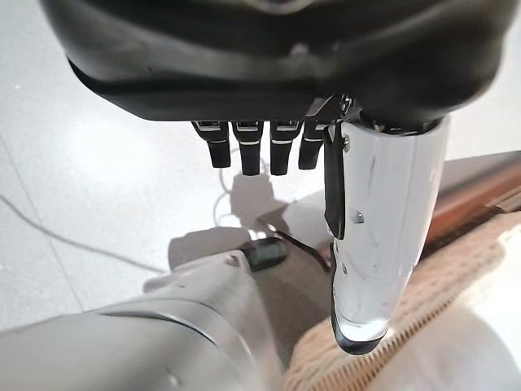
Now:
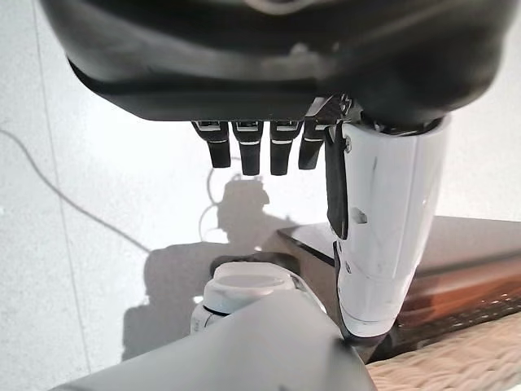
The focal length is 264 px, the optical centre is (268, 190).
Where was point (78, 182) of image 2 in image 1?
[62, 222]
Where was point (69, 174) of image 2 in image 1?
[52, 216]
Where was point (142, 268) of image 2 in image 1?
[142, 284]
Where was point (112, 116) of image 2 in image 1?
[76, 151]
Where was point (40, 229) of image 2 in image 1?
[40, 273]
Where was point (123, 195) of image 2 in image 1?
[107, 223]
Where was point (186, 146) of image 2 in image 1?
[153, 162]
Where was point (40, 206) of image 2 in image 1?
[33, 252]
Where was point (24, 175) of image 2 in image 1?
[10, 228]
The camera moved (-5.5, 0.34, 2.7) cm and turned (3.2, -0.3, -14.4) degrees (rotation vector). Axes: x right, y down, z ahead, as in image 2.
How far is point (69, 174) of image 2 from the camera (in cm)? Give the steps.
Same point in image 1: (52, 216)
Lens distortion: small
Corrected for the turn = (52, 216) rotated by (-3.2, 0.3, 14.4) degrees = (52, 176)
Shift in x = 52 - 69 = -17 px
Pixels from centre = 52 - 268 = -216 px
Depth = (focal length · move right - pixels from centre · move ahead) / shift = (264 · (-5.5) - (-216) · 2.7) / (-17) = (-1452 - (-583.2)) / (-17) = -868.8 / (-17) = 51.1 cm
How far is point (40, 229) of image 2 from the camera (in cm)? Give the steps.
Same point in image 1: (40, 273)
Lens distortion: small
Corrected for the turn = (40, 273) rotated by (-3.2, 0.3, 14.4) degrees = (24, 229)
Shift in x = 24 - 40 = -16 px
Pixels from centre = 24 - 268 = -244 px
Depth = (focal length · move right - pixels from centre · move ahead) / shift = (264 · (-5.5) - (-244) · 2.7) / (-16) = (-1452 - (-658.8)) / (-16) = -793.2 / (-16) = 49.6 cm
